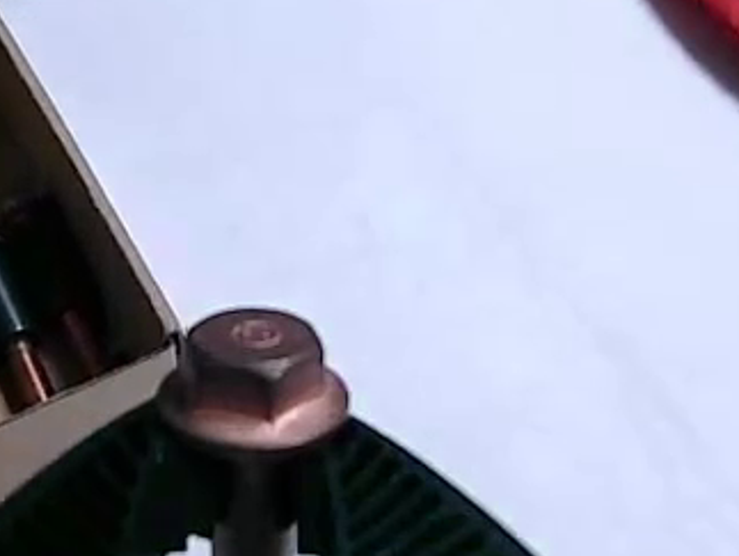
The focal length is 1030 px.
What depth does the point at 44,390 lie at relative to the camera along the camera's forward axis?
0.305 metres

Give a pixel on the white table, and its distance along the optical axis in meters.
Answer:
(596, 271), 0.371 meters

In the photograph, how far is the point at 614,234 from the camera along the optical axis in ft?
1.250

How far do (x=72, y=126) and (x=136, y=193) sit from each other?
0.039 m

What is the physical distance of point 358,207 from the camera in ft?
1.220

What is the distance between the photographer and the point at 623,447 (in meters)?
0.336

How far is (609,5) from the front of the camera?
0.446m

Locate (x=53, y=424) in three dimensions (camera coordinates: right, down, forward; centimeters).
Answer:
(-8.4, 3.9, 27.1)

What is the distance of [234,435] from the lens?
118 mm

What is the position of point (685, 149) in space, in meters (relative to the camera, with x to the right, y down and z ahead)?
(0.121, -0.050, 0.407)

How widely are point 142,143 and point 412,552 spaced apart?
295 mm

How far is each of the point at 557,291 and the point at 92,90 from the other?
0.614ft

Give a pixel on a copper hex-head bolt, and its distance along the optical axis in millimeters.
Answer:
[255, 378], 118 millimeters

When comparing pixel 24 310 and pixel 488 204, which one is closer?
pixel 24 310

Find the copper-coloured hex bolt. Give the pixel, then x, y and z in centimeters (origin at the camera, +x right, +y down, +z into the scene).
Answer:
[248,545], at (-1.5, 3.2, 12.5)

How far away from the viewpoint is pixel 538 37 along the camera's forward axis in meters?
0.430

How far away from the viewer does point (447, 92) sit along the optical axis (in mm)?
407

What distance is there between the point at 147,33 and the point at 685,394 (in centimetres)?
24.1

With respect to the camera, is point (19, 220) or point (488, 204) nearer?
point (19, 220)
